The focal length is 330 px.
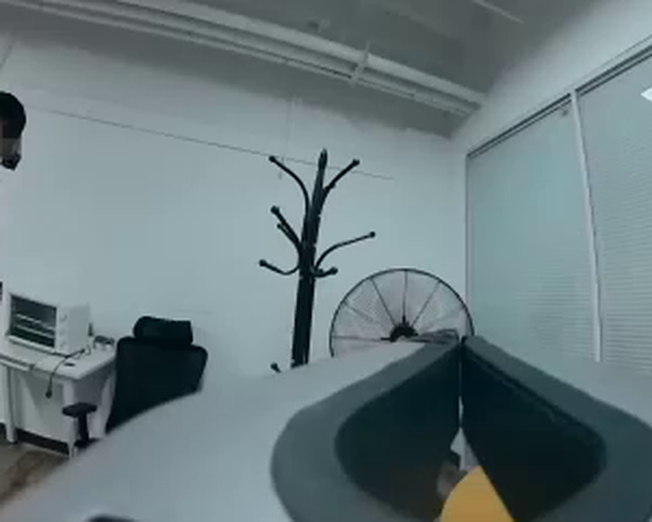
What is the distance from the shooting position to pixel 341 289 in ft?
7.607

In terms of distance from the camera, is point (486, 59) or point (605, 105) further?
point (486, 59)

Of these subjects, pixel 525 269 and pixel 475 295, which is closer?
pixel 525 269

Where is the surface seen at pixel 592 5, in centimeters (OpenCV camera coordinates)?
(137.5, -141.0, 101.9)

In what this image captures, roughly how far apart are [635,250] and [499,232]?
937 millimetres

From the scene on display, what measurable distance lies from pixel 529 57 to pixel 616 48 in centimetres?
71.4

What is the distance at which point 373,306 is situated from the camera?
1.812 metres

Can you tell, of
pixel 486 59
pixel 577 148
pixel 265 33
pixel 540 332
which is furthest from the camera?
pixel 486 59

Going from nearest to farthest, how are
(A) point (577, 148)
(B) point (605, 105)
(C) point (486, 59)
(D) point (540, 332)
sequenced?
(B) point (605, 105), (A) point (577, 148), (D) point (540, 332), (C) point (486, 59)

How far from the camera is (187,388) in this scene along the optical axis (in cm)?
192.1

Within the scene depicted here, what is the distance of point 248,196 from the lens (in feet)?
7.475

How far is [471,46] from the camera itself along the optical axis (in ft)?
7.395

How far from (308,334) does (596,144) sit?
1.490m

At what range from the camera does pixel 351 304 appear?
1805 mm

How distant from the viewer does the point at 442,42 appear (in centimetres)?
232.1

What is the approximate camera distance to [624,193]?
38.00 inches

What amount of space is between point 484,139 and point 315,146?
1.249 meters

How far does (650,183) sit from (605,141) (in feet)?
1.084

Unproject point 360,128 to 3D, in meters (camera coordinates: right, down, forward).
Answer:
(0.229, -1.025, 2.446)

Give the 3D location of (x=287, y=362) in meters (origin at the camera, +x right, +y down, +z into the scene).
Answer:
(-0.263, 0.649, 2.228)

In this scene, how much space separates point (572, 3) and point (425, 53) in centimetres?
134.4

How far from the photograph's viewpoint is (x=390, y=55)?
2245 mm

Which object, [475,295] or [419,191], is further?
[419,191]
